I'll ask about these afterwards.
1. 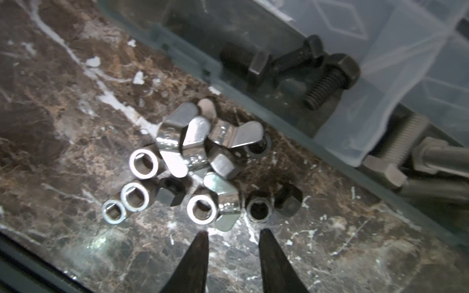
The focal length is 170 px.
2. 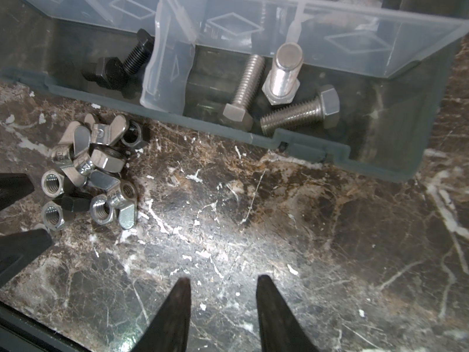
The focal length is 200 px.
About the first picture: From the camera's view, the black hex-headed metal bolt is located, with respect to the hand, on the right.
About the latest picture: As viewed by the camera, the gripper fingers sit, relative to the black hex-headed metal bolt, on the right.
